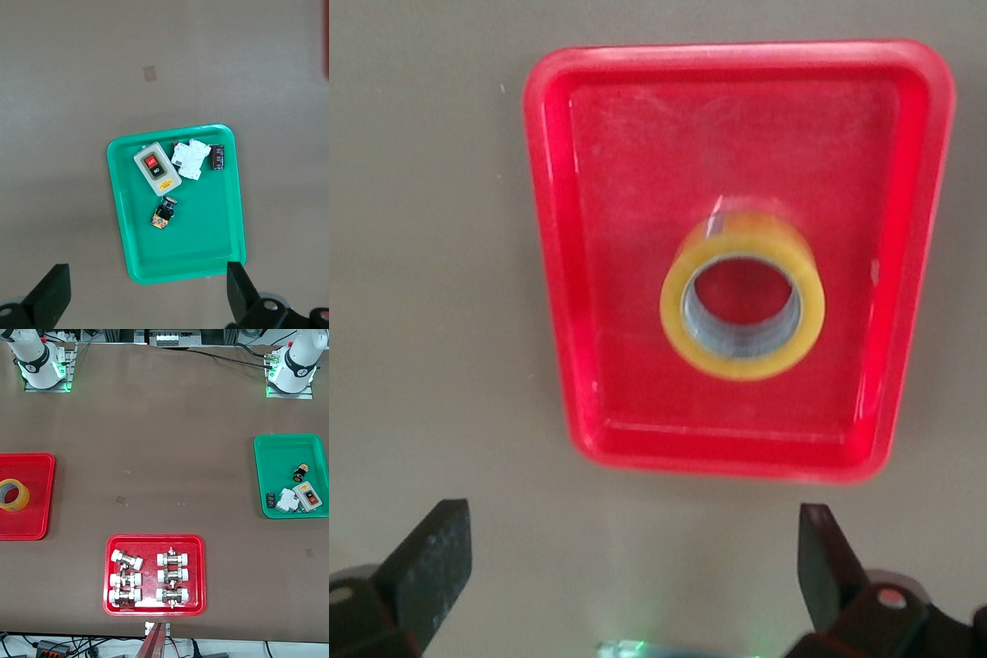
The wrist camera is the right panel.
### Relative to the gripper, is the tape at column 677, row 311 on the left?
nope

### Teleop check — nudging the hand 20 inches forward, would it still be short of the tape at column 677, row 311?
nope

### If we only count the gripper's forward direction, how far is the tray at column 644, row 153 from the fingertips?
That'd be 248 millimetres.

